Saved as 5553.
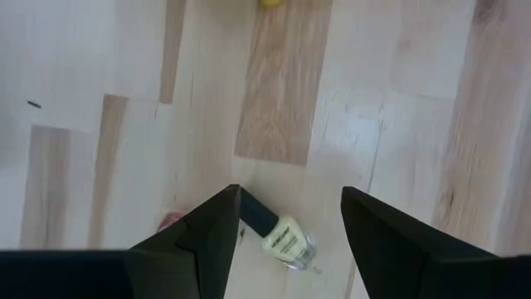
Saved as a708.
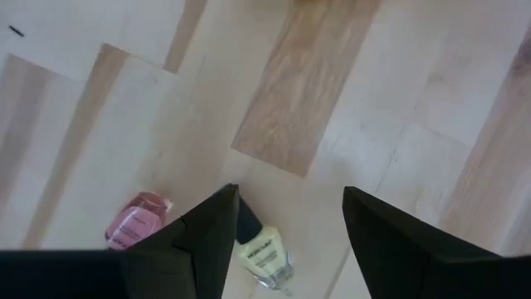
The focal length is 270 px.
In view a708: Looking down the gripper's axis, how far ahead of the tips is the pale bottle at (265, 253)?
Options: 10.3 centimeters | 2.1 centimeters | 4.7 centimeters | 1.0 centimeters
2.1 centimeters
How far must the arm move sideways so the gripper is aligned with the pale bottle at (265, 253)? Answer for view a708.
left 1.1 centimeters
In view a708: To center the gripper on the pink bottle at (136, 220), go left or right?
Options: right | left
left
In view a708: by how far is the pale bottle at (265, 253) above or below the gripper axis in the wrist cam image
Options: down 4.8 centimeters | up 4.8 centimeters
down 4.8 centimeters
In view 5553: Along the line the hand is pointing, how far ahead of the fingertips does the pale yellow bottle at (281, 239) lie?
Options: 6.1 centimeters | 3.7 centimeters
3.7 centimeters
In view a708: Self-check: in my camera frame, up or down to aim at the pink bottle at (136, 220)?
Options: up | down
down
